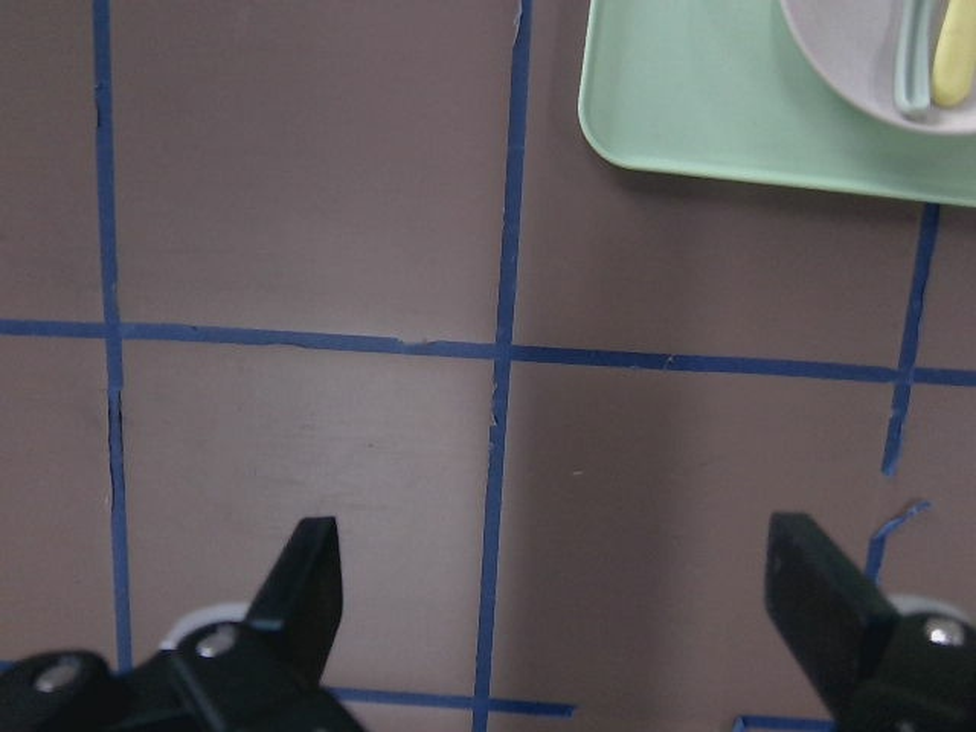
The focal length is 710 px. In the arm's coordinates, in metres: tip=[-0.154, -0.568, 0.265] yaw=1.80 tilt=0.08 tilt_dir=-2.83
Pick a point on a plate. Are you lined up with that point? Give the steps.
Plate: pixel (845, 37)
Spot straight below the gripper: (533, 370)
Gap right in the image ≈ 0.171 m
Gap up in the image ≈ 0.184 m
Image right, in the arm's axes = (cos(yaw), sin(yaw)) = (cos(1.80), sin(1.80)) = (-0.227, 0.974)
Image up, in the arm's axes = (-sin(yaw), cos(yaw)) = (-0.974, -0.227)
Move = gap right · image right + gap up · image up = 0.171 · (-0.227, 0.974) + 0.184 · (-0.974, -0.227) = (-0.218, 0.125) m
Goal = tip + move = (-0.154, -0.568) + (-0.218, 0.125) = (-0.372, -0.443) m
Length of the move = √((-0.218)² + 0.125²) = 0.251 m
Lined up (within 0.02 m)? 0.251 ≥ 0.02, so no
